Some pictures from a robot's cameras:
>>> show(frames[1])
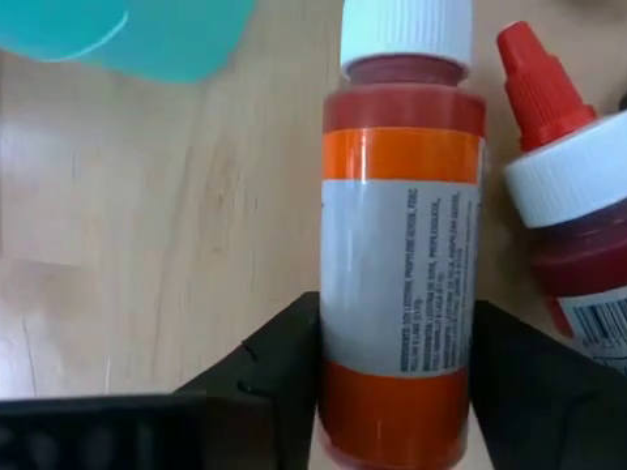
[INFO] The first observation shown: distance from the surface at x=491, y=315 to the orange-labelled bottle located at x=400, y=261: 3.0 centimeters
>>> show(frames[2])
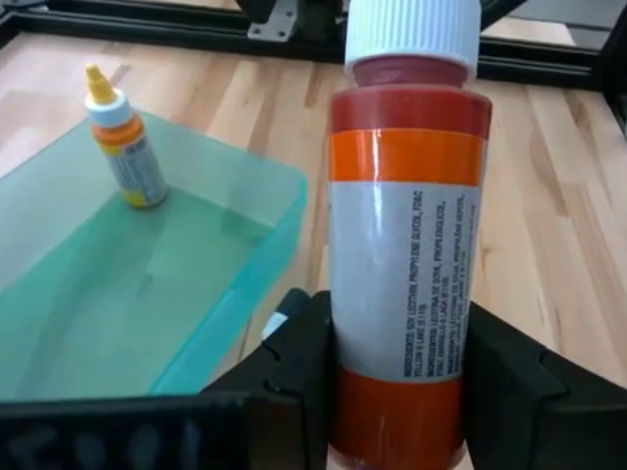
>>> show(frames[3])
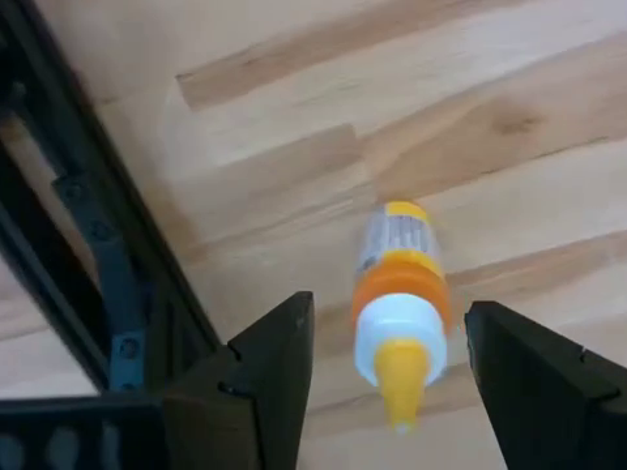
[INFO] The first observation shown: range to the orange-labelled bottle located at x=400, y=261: 7.4 centimeters
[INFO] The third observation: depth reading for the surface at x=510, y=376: 7.9 centimeters
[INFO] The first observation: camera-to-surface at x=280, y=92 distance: 11.1 centimeters
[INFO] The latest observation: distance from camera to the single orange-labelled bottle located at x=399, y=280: 12.5 centimeters
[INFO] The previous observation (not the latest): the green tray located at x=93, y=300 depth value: 31.8 centimeters
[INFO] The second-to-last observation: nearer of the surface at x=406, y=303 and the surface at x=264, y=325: the surface at x=406, y=303
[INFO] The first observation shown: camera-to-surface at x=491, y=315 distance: 8.8 centimeters
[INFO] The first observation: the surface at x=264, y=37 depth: 11.0 centimeters
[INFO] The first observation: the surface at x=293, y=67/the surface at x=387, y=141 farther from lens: the surface at x=293, y=67
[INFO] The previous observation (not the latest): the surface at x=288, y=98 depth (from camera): 47.5 centimeters
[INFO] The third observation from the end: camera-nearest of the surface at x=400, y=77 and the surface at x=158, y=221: the surface at x=400, y=77
